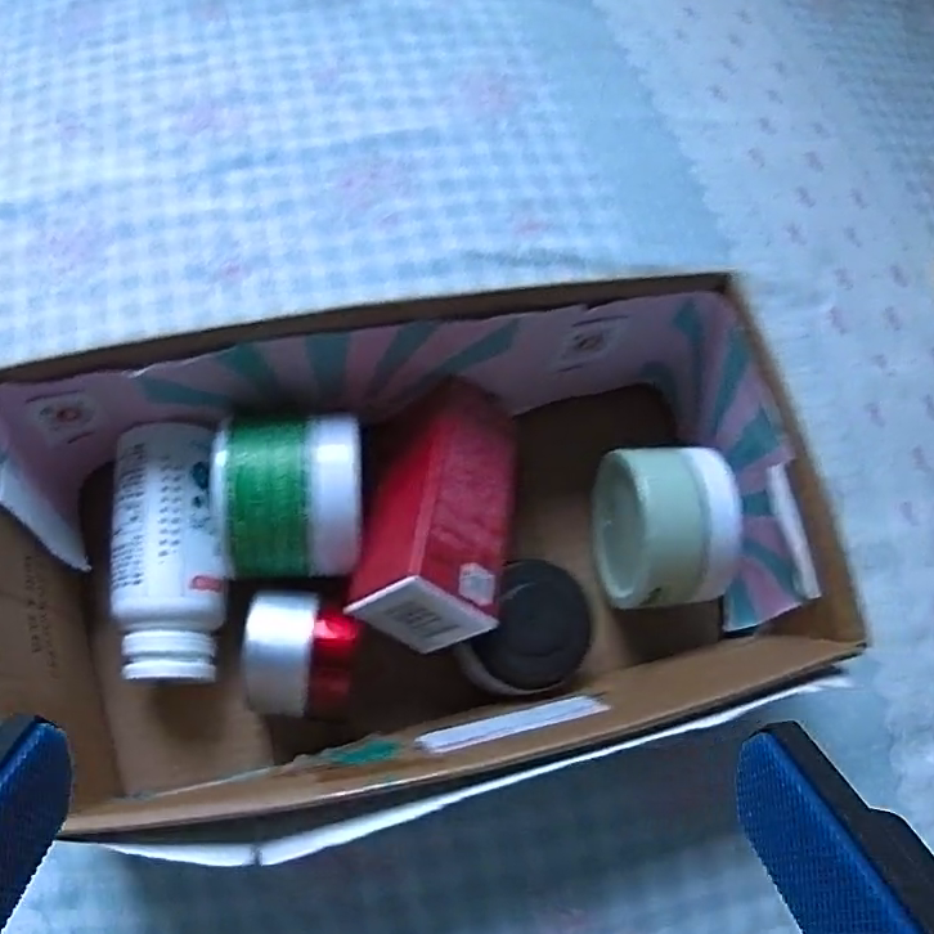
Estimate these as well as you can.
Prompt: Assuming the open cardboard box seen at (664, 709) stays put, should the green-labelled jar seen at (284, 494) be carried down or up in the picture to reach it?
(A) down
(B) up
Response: (A)

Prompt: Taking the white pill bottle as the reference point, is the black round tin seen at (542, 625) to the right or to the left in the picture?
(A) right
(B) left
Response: (A)

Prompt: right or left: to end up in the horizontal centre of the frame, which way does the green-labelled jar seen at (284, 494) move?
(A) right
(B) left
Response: (A)

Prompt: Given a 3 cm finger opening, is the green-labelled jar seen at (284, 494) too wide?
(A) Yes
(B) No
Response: (A)

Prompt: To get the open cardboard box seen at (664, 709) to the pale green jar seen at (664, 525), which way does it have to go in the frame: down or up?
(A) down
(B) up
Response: (B)

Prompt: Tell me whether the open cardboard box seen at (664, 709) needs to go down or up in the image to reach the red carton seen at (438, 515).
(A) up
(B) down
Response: (A)

